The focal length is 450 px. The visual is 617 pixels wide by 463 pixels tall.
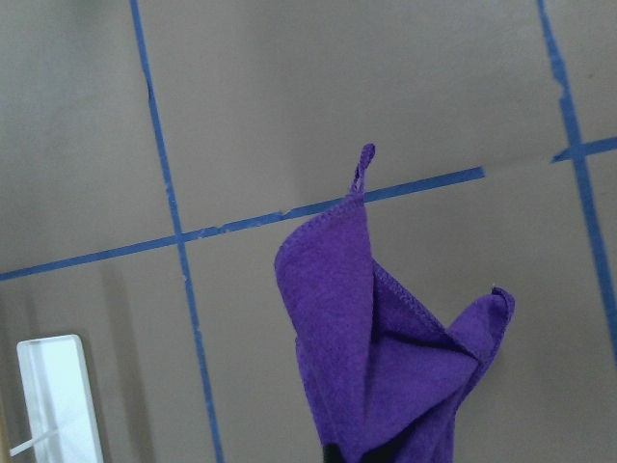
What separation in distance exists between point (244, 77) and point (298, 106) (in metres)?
0.070

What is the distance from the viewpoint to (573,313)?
36.6 cm

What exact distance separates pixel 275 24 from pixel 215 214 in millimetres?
206

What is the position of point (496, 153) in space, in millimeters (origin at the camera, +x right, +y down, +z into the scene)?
(160, -66, 383)

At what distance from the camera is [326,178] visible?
1.440 feet

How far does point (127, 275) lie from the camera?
531mm

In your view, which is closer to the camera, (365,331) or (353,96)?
(365,331)

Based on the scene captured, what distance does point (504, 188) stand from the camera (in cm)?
38.2

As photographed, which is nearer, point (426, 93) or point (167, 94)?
point (426, 93)

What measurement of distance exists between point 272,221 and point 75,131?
11.45 inches

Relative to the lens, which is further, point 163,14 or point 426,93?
point 163,14

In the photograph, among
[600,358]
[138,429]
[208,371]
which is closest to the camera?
[600,358]

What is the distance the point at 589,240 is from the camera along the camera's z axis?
0.361 meters

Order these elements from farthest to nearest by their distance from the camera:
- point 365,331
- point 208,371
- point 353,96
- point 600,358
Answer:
point 208,371
point 353,96
point 600,358
point 365,331

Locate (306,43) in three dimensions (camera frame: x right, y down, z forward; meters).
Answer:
(-0.004, -0.185, 0.442)

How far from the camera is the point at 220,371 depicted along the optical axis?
1.603ft

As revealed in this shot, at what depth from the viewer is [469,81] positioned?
1.277ft

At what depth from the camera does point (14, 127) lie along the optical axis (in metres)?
0.590

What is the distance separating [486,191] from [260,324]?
0.846ft

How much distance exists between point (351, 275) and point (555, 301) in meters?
0.286

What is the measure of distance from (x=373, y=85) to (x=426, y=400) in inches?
12.64

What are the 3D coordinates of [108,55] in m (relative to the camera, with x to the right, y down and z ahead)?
(-0.240, -0.208, 0.530)

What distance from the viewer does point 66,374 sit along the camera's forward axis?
568mm
